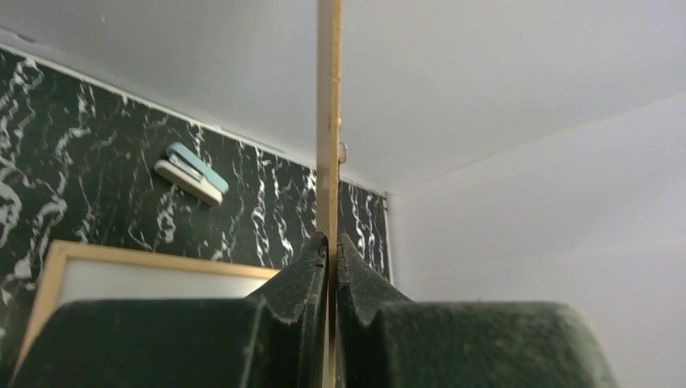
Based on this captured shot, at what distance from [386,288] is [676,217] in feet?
2.344

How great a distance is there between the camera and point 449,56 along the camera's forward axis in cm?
50.1

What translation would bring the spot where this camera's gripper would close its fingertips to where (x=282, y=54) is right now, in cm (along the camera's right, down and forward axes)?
(-7.1, -21.3, 32.7)

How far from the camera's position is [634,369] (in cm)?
55.3

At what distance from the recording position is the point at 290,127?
635mm

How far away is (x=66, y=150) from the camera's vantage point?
42.7cm

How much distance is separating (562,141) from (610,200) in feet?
0.480

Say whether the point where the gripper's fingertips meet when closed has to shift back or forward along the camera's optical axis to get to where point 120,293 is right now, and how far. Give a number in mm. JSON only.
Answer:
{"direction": "forward", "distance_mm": 278}

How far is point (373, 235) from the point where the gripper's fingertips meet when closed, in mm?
708

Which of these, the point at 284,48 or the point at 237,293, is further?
the point at 237,293

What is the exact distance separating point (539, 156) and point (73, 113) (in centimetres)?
81.2

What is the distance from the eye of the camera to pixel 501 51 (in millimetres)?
497

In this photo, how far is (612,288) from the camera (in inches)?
23.37

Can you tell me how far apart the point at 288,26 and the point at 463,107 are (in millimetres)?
344

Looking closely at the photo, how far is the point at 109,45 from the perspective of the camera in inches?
17.50

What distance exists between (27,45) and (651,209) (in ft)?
3.110

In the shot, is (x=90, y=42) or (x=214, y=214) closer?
(x=90, y=42)

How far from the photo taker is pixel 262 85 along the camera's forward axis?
528 mm

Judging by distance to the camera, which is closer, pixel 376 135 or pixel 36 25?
pixel 36 25

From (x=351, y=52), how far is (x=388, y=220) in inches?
20.71

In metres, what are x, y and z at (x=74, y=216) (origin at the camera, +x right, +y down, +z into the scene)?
(-0.315, 0.022, 0.414)

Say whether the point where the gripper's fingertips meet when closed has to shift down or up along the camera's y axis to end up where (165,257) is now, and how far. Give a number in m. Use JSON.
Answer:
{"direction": "down", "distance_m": 0.064}

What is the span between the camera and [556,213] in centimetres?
67.9

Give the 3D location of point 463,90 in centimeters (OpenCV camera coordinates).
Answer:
(20.8, -17.7, 57.3)

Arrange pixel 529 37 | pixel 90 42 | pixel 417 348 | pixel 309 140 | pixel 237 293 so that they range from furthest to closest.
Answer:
pixel 309 140
pixel 237 293
pixel 529 37
pixel 90 42
pixel 417 348

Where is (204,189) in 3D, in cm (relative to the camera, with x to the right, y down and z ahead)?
(-19.8, -1.2, 52.1)

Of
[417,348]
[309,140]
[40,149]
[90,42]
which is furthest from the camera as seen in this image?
[309,140]
